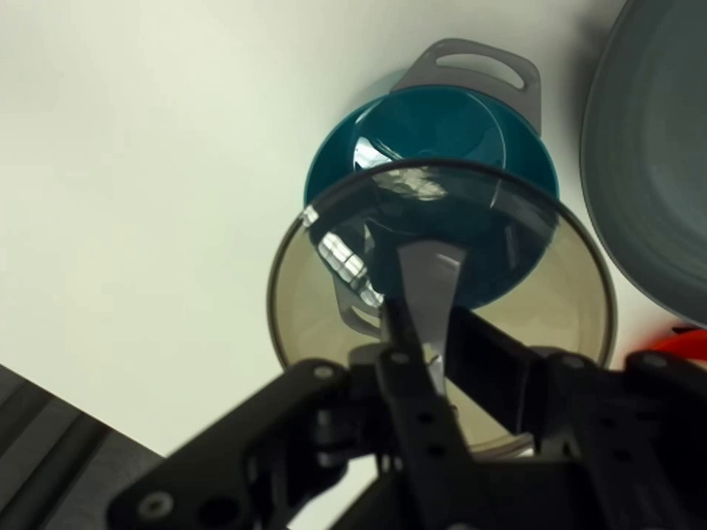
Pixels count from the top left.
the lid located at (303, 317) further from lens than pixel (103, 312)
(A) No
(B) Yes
(A)
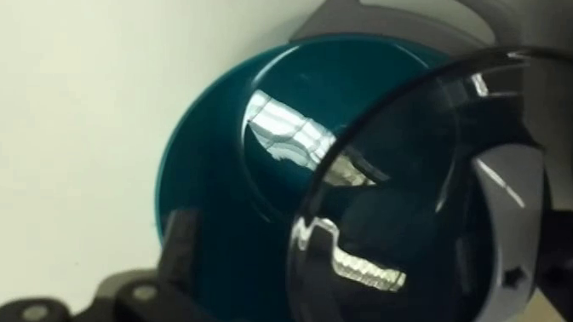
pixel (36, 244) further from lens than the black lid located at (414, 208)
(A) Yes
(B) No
(A)
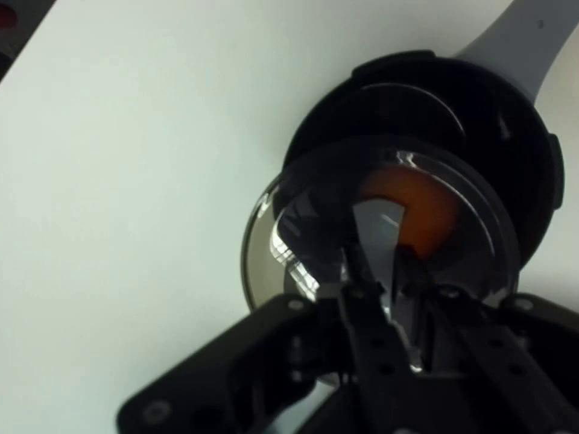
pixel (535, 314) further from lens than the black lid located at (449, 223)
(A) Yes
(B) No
(B)
